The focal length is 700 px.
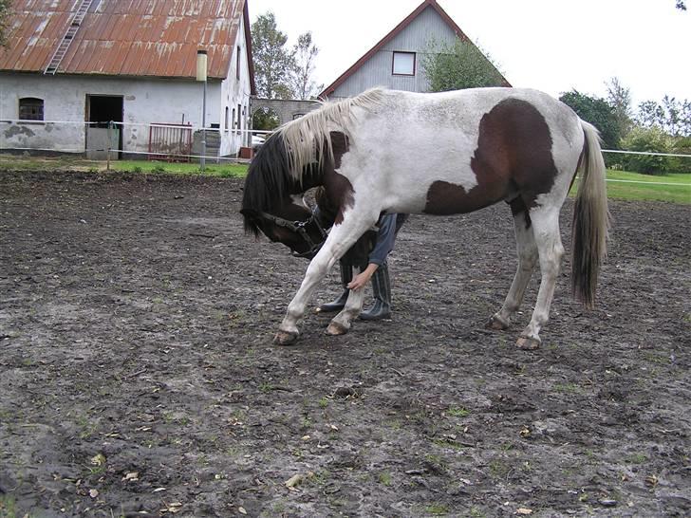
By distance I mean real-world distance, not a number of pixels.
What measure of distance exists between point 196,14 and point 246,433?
82.9 feet

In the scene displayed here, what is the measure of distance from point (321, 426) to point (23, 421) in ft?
4.60

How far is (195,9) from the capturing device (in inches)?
1032

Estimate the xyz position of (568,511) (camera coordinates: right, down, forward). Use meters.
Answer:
(0.85, 0.97, 2.67)

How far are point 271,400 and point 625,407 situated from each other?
1915 mm

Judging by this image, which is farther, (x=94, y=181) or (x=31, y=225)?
(x=94, y=181)

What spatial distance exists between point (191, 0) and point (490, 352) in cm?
2510

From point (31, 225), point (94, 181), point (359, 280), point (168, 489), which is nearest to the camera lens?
point (168, 489)

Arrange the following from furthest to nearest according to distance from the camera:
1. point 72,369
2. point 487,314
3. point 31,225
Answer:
1. point 31,225
2. point 487,314
3. point 72,369

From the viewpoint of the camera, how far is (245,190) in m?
4.88

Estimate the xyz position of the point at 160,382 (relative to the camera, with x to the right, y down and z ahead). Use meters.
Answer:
(-1.02, 0.69, 3.88)

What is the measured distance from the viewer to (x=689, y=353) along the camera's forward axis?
4.85 m

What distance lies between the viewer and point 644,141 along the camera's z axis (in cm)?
3347

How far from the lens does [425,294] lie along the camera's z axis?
636cm

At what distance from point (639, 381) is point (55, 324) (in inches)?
151

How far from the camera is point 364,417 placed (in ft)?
11.5

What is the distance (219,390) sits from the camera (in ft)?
12.5

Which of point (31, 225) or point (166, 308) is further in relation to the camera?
point (31, 225)

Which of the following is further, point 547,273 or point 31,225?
point 31,225

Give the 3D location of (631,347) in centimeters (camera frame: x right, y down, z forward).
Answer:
(202, 63, 494)

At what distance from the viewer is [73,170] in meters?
16.9

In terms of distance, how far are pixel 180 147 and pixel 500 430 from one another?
2106 centimetres

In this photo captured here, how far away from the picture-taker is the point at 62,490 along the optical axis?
8.87ft
